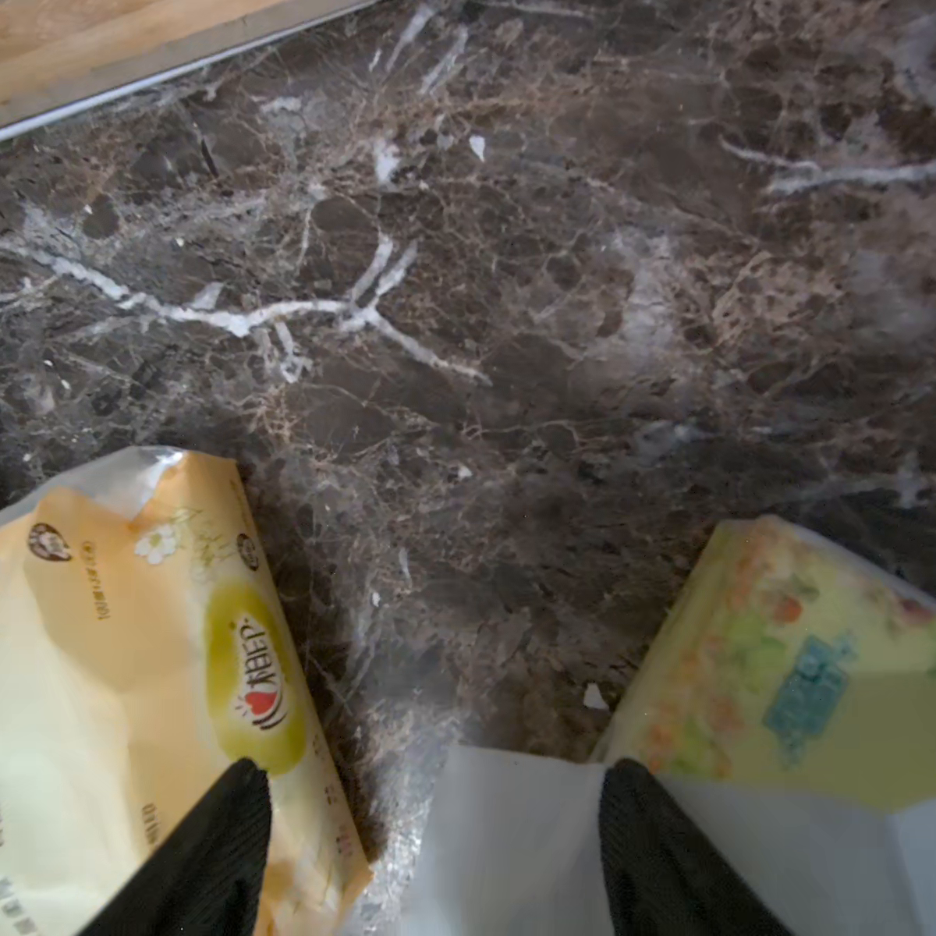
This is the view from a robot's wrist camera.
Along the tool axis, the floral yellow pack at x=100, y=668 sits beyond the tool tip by 2cm.
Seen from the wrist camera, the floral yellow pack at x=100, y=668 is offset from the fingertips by 7cm left.
